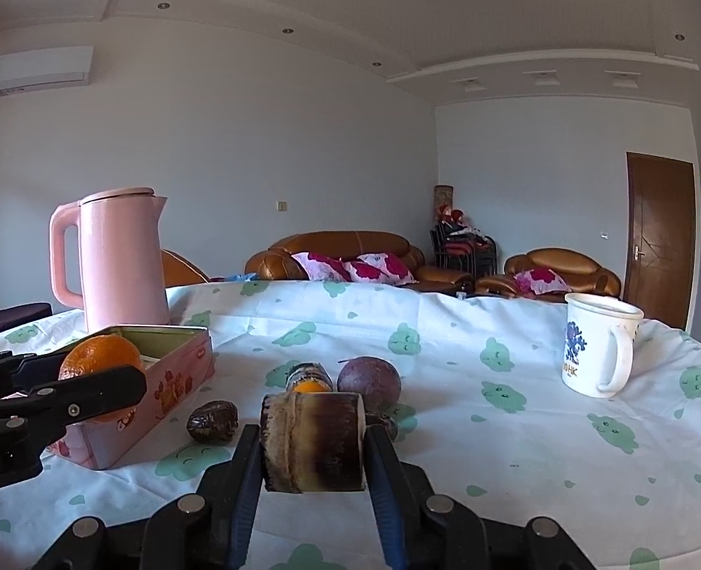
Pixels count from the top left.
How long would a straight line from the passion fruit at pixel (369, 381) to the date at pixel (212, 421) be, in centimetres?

About 12.0 centimetres.

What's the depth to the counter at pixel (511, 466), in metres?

About 0.206 metres.

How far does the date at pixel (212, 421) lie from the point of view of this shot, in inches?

About 8.7 inches.

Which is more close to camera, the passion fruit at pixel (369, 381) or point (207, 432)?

Point (207, 432).

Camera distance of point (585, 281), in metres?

About 3.073 metres.

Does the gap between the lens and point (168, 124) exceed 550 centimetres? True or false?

False.

